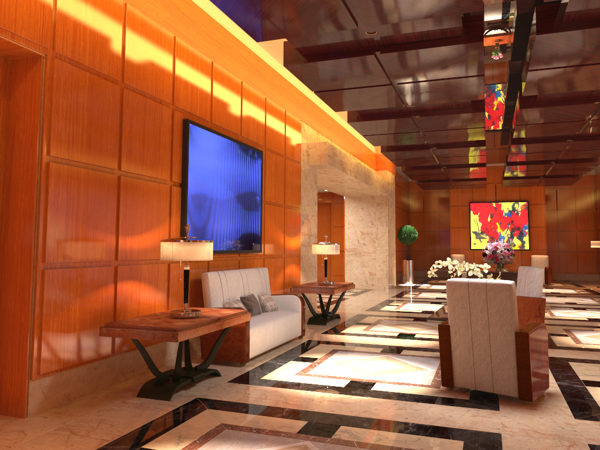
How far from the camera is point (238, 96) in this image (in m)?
6.88

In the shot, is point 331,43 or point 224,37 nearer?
point 331,43

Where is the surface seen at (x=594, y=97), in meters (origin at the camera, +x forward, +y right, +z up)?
(7.43, 4.21, 1.53)

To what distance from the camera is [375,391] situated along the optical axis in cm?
441

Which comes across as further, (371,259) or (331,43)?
(371,259)

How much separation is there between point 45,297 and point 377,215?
40.4 ft

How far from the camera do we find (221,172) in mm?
6281

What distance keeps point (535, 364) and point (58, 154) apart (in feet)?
13.2

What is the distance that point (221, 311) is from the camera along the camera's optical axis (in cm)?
492

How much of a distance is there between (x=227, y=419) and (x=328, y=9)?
3.42 m

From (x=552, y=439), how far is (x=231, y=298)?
3.53m

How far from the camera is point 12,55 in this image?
153 inches

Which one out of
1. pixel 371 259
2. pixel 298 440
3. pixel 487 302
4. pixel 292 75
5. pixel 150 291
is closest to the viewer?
pixel 298 440

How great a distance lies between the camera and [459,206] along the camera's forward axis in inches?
753

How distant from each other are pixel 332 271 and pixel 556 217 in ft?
30.9

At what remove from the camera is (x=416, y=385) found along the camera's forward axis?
459cm

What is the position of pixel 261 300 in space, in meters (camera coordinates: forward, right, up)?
(6.52, -0.48, -1.21)

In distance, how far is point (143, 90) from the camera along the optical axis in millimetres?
4965

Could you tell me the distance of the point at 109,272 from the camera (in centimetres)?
446

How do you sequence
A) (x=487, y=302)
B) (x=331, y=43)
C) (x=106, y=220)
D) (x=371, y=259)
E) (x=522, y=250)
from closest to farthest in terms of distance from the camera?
1. (x=487, y=302)
2. (x=106, y=220)
3. (x=331, y=43)
4. (x=371, y=259)
5. (x=522, y=250)

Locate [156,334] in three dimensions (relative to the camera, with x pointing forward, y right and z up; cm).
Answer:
(393, -108, -98)

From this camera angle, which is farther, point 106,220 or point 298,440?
point 106,220

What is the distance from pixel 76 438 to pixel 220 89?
428 centimetres
